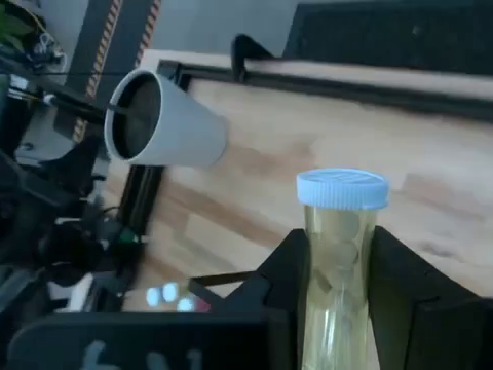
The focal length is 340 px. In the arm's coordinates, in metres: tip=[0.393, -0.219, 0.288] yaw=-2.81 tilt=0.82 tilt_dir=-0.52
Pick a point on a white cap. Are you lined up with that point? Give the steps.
White cap: at (341, 189)
Spot straight below the gripper: (327, 243)
Offset right in the image ≈ 0.015 m
Offset up in the image ≈ 0.013 m
Image right, in the arm's axes = (cos(yaw), sin(yaw)) = (cos(-2.81), sin(-2.81)) = (-0.946, -0.326)
Image up, in the arm's axes = (-sin(yaw), cos(yaw)) = (0.326, -0.946)
Move = offset right × image right + offset up × image up = 0.015 × (-0.946, -0.326) + 0.013 × (0.326, -0.946) = (-0.010, -0.017) m
Target = tip + move = (0.393, -0.219) + (-0.010, -0.017) = (0.383, -0.236) m
Distance to move = √((-0.010)² + (-0.017)²) = 0.01972 m
Lined up (within 0.02 m)? 0.01972 < 0.02, so yes
